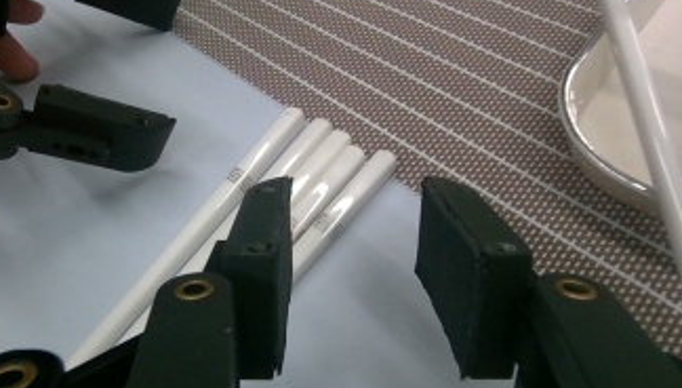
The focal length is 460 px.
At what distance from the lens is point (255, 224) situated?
0.252 ft

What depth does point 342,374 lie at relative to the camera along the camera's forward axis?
0.397ft

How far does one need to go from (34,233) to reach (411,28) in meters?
0.160

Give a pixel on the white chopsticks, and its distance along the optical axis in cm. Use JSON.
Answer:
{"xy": [323, 182], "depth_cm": 14.3}

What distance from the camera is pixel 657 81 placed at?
0.151 m

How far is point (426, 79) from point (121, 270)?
0.124m

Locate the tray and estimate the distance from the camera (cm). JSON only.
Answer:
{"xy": [613, 136], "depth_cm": 14.3}

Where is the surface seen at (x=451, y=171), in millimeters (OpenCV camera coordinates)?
(35, -7, 146)

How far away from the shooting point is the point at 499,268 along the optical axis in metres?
0.070

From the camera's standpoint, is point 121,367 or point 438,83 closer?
point 121,367

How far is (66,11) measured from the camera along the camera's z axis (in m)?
0.222

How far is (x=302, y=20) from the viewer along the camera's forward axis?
0.634ft

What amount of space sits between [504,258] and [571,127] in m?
0.073

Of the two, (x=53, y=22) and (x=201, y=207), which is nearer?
(x=201, y=207)

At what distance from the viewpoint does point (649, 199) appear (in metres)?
0.117

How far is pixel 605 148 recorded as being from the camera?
14.2 cm

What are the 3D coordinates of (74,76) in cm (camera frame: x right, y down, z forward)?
(-11.9, -5.2, 19.6)

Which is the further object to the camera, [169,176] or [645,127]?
[169,176]

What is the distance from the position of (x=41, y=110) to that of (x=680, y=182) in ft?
0.547
